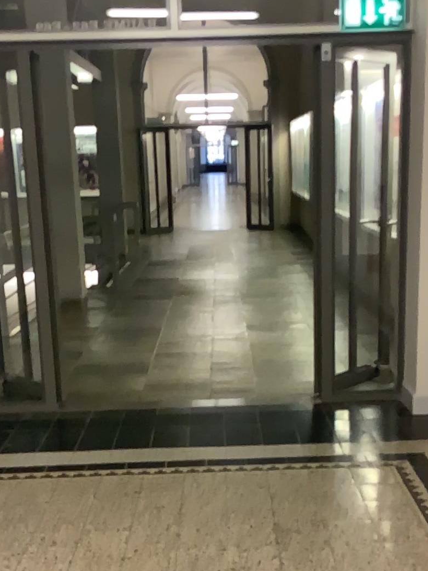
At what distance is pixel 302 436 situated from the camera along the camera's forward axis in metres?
4.53

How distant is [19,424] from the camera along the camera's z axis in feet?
15.8

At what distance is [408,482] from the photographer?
13.0ft

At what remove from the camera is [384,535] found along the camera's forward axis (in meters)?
3.40

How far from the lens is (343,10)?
198 inches

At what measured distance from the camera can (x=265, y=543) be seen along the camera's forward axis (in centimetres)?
336

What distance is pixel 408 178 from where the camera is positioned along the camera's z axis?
4.87m

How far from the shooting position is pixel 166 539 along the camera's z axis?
3.42m

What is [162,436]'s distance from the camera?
4569 millimetres
